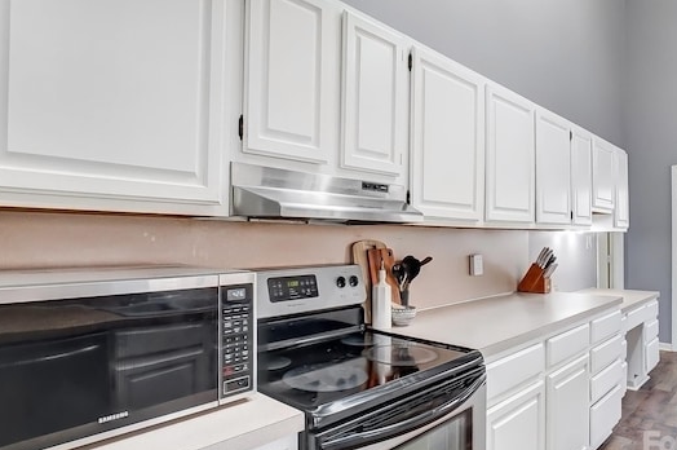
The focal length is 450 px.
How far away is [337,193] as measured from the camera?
1.54 meters

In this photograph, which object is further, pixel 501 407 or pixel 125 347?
pixel 501 407

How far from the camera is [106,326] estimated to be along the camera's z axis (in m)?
0.93

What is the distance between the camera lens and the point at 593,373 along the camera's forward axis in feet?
7.80

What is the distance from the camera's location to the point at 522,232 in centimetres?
317

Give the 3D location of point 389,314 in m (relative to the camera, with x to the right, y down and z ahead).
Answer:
(0.22, 0.38, 1.89)

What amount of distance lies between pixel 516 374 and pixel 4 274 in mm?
1679

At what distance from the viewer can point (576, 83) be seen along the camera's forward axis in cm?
414

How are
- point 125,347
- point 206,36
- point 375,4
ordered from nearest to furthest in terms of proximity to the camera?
point 125,347
point 206,36
point 375,4

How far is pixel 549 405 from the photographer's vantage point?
1.96 m

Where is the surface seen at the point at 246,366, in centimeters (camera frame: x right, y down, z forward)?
(-23, 35, 112)

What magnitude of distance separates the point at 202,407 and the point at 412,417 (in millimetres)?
564

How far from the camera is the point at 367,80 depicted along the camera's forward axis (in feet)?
5.37

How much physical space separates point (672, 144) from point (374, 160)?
4.95 m

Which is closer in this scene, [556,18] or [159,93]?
[159,93]

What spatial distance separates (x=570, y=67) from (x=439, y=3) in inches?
83.0

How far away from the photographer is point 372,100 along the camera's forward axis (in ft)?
5.43

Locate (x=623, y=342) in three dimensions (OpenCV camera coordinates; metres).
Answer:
(1.88, 0.77, 2.83)

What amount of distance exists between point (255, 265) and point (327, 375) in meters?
0.51

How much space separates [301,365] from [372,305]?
533 mm

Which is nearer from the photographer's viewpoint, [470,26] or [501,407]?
[501,407]

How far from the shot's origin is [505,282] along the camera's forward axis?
9.78 feet

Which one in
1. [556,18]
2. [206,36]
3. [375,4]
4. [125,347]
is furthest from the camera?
[556,18]
